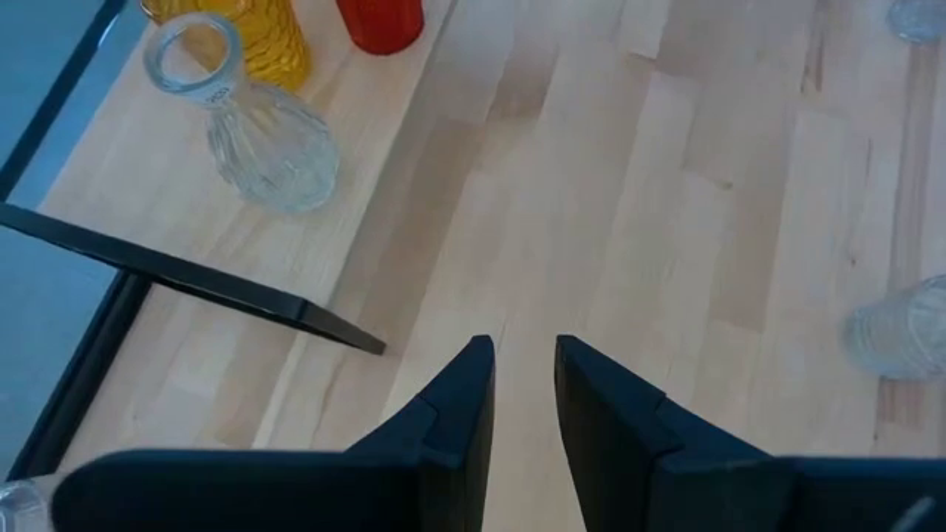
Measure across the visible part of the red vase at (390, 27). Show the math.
Actual size ≈ 4.6 cm
Opposite edges: (348, 27), (422, 27)
Size in the image = 422 - 348 = 74 px
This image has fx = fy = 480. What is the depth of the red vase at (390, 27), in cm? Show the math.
Depth = focal length * actual size / size in the image = 480 * 4.6 / 74 = 29.8 cm
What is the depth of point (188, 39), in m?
0.188
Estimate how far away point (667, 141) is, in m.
0.449
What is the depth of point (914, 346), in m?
0.325
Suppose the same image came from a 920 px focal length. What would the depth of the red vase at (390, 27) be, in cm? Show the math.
Depth = focal length * actual size / size in the image = 920 * 4.6 / 74 = 57.2 cm
